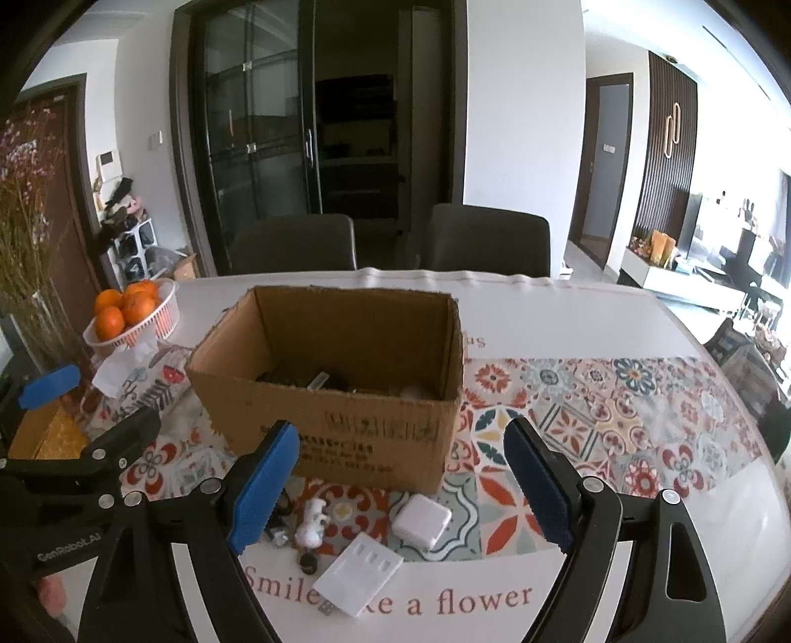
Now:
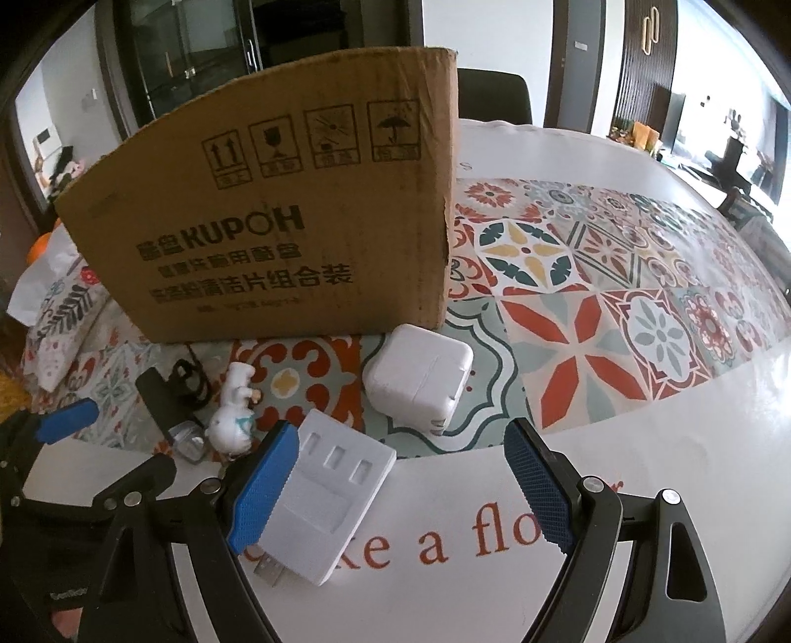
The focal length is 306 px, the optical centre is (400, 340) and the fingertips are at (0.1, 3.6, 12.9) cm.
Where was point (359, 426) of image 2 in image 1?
[384, 542]
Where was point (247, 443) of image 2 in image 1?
[320, 543]
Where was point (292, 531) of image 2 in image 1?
[344, 591]
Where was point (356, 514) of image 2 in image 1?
[378, 585]
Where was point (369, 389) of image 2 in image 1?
[392, 524]
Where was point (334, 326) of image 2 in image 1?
[374, 482]
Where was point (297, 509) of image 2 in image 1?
[349, 580]
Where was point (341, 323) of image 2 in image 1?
[380, 483]
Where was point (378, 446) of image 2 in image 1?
[394, 554]
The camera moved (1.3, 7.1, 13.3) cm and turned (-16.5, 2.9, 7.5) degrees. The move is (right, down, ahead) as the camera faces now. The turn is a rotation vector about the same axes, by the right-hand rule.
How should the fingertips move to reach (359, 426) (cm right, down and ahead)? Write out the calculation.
In image 1: (384, 542)
Lens distortion: too large to triangulate
Depth ≈ 15.5 cm
Right of the camera = (x − centre x) × depth / focal length = (359 − 400) × 15.5 / 306 = -2.1 cm
Down from the camera = (y − centre y) × depth / focal length = (426 − 340) × 15.5 / 306 = 4.4 cm
From the fingertips = (right, down, depth) − fingertips = (-2.1, 4.4, 15.5) − (0.1, 3.6, 12.9) = (-2.2, 0.8, 2.6) cm
Between the fingers? no
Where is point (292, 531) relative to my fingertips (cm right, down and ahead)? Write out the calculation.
In image 1: (344, 591)
Lens distortion: too large to triangulate
Depth ≈ 10.9 cm
Right of the camera ≈ -4.7 cm
Down from the camera ≈ 8.4 cm
From the fingertips = (right, down, depth) − fingertips = (-4.7, 8.4, 10.9) − (0.1, 3.6, 12.9) = (-4.8, 4.8, -2.0) cm
Between the fingers? no
